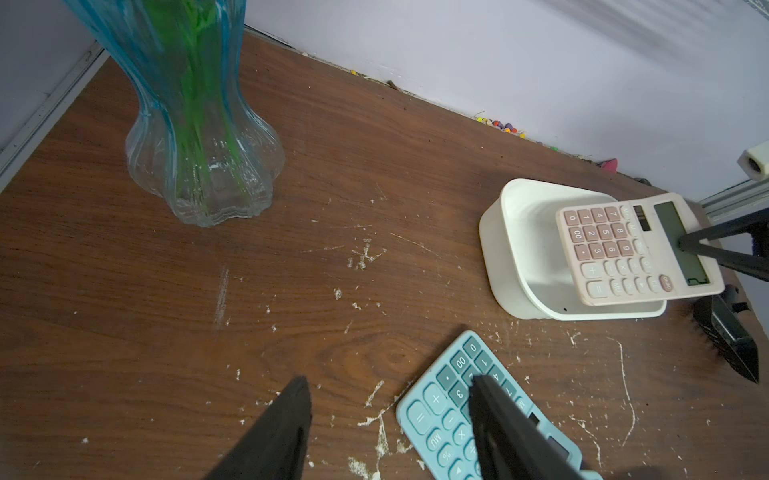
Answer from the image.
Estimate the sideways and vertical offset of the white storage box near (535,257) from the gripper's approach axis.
20.8 centimeters right, 10.7 centimeters down
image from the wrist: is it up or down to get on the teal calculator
Down
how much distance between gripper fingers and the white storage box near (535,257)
35.3 centimeters
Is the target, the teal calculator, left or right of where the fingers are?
Right
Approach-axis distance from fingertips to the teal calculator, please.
9.1 centimeters
